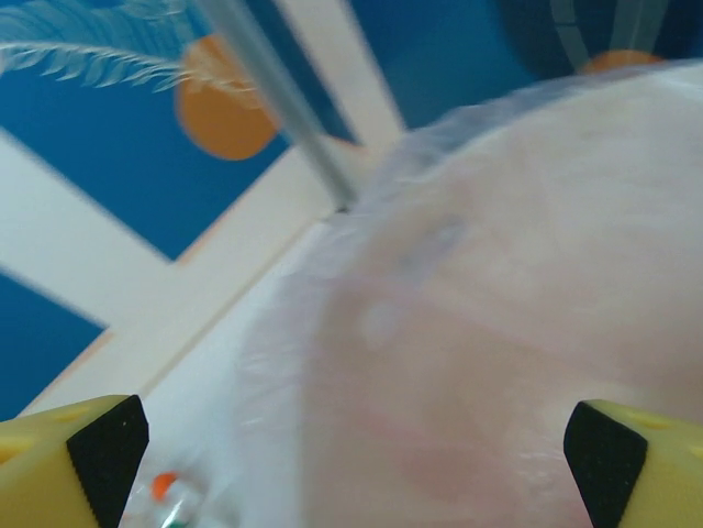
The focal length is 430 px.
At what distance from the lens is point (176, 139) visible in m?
0.55

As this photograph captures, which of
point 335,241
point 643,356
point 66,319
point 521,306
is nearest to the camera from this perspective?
point 335,241

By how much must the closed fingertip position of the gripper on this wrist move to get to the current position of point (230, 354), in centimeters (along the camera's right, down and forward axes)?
(-17.8, 10.1, 54.6)

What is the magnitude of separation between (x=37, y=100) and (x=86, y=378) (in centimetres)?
37.6

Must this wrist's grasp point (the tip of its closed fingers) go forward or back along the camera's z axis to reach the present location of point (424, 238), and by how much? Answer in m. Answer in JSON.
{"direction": "forward", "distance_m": 0.129}

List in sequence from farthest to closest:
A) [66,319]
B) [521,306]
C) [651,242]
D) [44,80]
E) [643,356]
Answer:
[66,319]
[44,80]
[643,356]
[521,306]
[651,242]

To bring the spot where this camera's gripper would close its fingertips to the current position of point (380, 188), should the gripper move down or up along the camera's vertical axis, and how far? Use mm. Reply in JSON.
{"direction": "up", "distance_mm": 72}

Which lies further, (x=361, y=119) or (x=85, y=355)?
(x=85, y=355)

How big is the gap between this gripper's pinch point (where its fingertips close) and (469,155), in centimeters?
15.9

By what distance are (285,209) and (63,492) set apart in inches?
25.15

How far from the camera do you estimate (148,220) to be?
575 millimetres

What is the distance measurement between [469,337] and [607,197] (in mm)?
112

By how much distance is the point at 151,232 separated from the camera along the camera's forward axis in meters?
0.58

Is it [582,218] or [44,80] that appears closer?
[582,218]

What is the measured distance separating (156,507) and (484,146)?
1.759 ft

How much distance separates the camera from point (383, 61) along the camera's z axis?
1.230 feet

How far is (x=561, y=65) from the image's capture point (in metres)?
0.25

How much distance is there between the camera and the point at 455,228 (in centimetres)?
23.2

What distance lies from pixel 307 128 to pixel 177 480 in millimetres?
495

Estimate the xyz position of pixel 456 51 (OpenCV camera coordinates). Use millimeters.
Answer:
(75, -149, 300)

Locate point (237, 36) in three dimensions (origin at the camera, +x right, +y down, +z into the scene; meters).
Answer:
(-0.138, -0.280, 0.528)

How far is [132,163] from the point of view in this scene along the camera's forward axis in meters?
0.54

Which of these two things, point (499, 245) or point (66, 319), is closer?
point (499, 245)

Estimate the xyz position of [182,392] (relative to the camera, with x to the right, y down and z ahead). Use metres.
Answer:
(-0.249, 0.191, 0.641)

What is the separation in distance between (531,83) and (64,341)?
624 mm

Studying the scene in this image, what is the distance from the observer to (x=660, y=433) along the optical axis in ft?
0.24

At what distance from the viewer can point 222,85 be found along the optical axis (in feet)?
1.84
